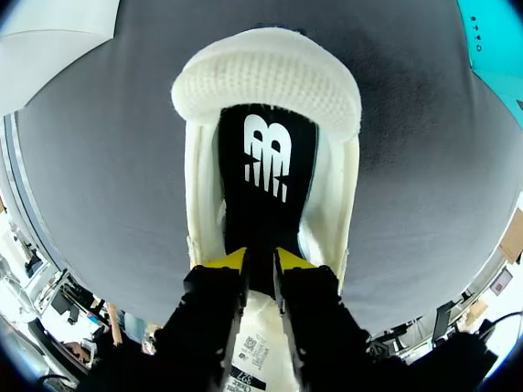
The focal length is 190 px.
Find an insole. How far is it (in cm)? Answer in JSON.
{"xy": [268, 144], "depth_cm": 11.2}
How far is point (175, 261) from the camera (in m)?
0.225
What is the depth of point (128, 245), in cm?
22.3
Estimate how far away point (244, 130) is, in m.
0.109
